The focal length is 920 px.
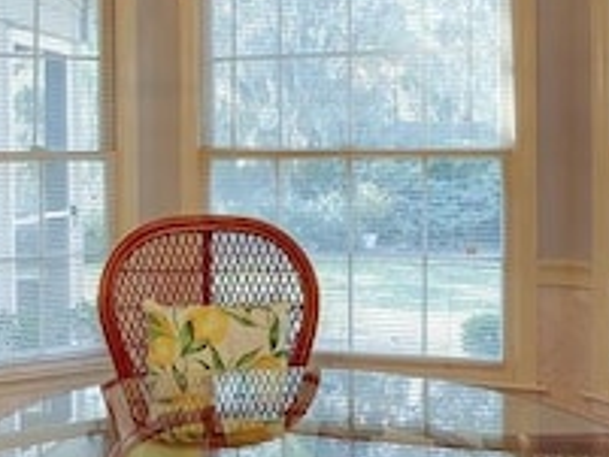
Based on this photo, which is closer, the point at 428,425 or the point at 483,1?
the point at 428,425

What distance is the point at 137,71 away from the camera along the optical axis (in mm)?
3342

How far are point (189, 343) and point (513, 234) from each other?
1383 mm

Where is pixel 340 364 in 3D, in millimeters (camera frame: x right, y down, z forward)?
(106, 489, 3457)

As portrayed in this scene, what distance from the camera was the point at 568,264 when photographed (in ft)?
11.0

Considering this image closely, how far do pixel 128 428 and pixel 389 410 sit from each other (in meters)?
0.66

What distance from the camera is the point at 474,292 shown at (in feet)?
11.1

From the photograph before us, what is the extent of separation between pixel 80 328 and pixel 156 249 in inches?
38.9

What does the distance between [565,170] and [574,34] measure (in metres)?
0.46

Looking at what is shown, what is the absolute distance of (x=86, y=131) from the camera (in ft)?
10.9

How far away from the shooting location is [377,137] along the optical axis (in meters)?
3.36

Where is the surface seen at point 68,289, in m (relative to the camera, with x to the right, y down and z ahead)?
(-0.89, 0.23, 3.35)

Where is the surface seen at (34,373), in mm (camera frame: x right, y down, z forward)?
(-992, 534, 3270)

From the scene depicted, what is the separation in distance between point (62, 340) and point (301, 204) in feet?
3.35

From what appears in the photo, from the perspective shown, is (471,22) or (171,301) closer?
(171,301)

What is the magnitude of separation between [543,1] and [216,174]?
1264mm

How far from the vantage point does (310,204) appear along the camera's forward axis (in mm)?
3412

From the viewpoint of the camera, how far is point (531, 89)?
3.27m

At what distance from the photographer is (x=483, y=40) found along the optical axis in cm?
330

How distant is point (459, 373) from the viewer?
340 cm
